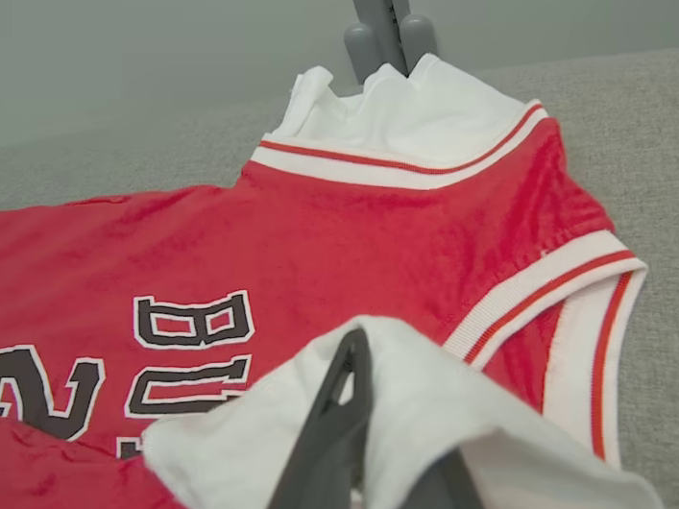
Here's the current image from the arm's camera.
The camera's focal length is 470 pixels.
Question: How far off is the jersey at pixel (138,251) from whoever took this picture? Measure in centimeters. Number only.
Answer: 26.0

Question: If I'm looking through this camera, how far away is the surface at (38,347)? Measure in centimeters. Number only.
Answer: 24.5

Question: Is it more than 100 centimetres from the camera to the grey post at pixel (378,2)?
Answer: No.

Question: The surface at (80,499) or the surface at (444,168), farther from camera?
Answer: surface at (444,168)

